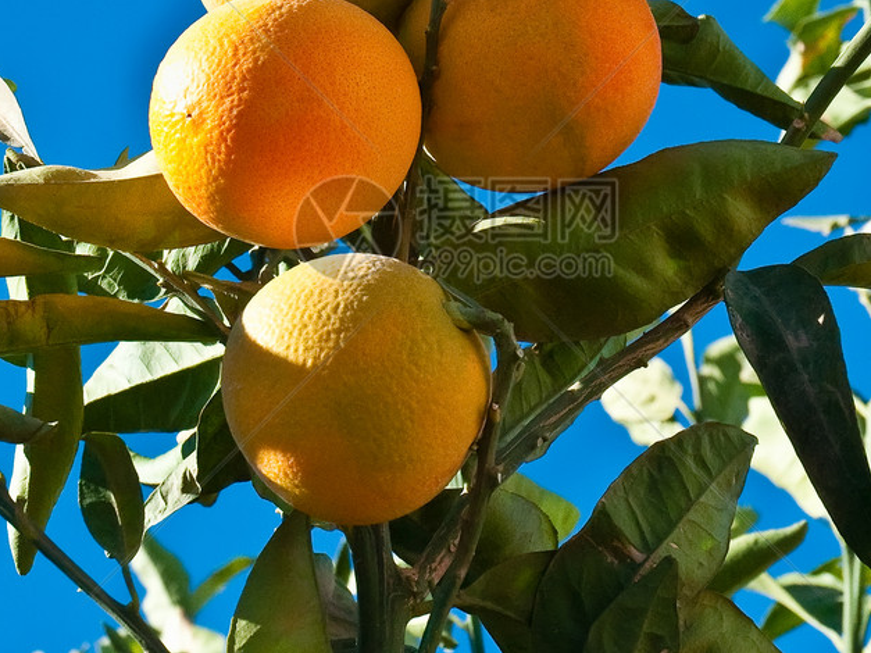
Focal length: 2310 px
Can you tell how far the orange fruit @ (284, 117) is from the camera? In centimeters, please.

Roughly 65.6 centimeters.

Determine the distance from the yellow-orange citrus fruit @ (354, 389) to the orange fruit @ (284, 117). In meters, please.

It comes to 0.083 meters.

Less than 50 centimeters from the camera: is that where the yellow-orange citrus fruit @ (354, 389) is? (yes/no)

No

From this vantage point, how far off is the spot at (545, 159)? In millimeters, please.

Looks like 685 millimeters.

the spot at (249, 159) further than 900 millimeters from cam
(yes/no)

No

